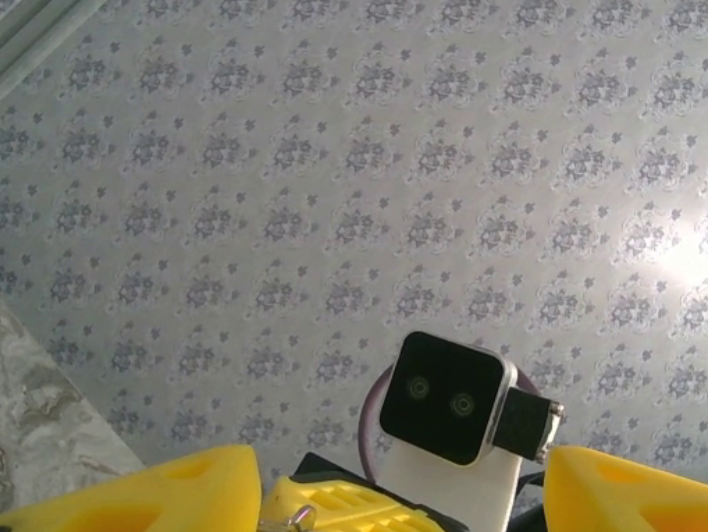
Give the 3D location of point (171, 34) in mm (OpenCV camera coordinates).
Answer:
(-217, -277, 668)

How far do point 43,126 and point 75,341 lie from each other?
269mm

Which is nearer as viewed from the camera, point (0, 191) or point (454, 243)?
point (454, 243)

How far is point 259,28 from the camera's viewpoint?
65.7 centimetres

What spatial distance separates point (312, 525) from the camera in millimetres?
119

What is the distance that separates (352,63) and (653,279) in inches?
17.46

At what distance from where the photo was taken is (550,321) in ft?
2.131

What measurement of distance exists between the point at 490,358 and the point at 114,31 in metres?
0.665

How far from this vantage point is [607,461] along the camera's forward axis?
0.079 meters

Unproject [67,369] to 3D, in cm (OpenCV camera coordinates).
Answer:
(-36.3, 13.2, 71.4)

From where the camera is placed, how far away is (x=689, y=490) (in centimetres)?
6.8

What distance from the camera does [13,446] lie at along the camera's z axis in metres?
0.521

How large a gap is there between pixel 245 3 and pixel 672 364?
675 millimetres

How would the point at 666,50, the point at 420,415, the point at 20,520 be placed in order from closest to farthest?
the point at 20,520 < the point at 420,415 < the point at 666,50

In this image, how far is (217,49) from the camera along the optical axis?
2.178 ft

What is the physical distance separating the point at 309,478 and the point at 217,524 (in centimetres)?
8.6

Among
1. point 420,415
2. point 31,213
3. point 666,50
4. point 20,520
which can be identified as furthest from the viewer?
point 31,213

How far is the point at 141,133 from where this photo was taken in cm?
68.2

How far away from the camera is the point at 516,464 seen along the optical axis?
0.192m

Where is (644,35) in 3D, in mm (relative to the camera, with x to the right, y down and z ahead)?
(338, -268, 609)

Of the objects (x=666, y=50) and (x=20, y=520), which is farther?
(x=666, y=50)

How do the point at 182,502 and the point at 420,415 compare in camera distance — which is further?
the point at 420,415

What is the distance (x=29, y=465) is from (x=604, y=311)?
0.629 metres
